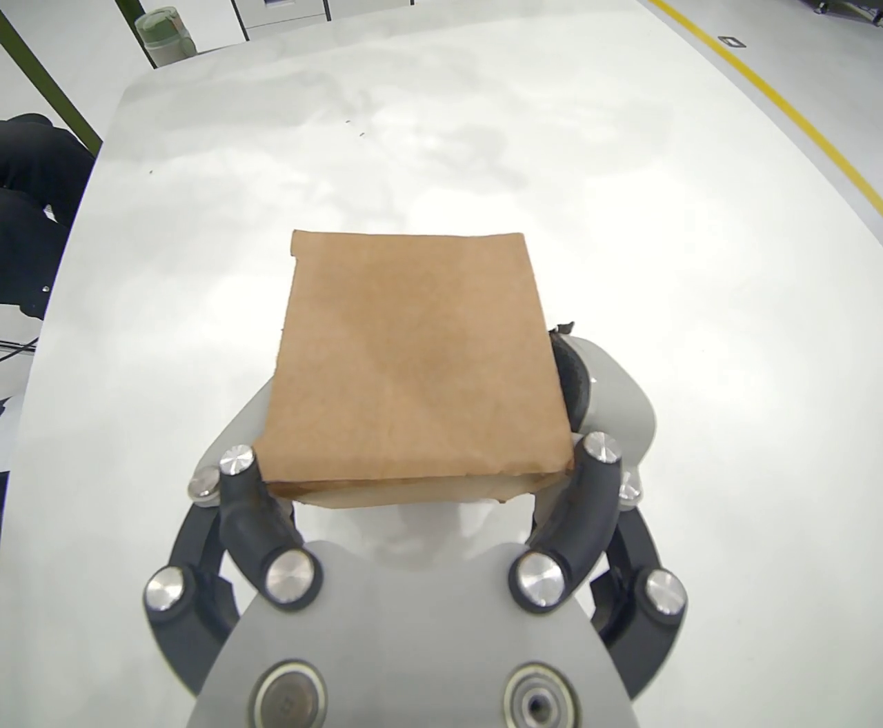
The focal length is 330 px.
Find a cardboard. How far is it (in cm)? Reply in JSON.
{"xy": [415, 382], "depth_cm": 8.9}
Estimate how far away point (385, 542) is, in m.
0.155
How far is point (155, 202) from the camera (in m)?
0.260
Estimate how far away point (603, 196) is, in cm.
22.2
